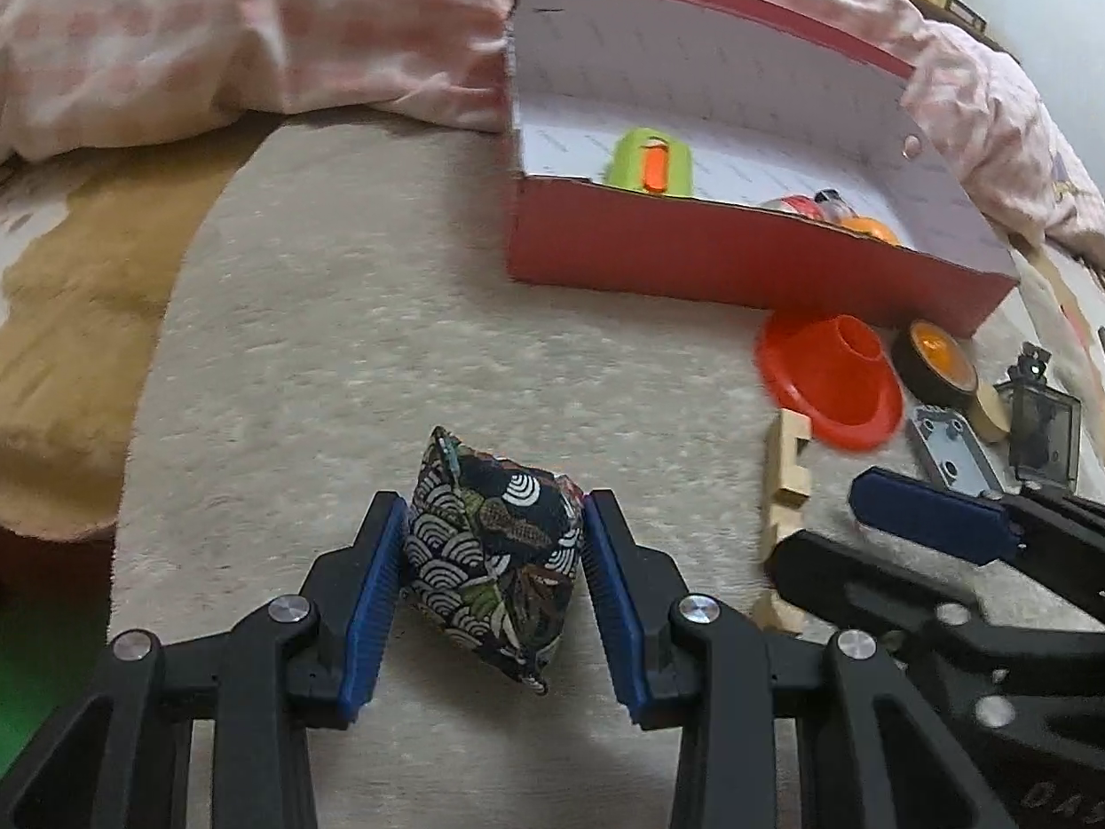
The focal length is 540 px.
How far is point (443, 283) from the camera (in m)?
0.198
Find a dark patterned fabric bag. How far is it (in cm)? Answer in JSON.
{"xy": [493, 567], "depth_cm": 9.3}
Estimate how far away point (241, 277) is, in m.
0.190
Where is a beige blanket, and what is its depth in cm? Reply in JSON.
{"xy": [347, 319], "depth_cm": 18.1}
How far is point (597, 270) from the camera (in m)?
0.197
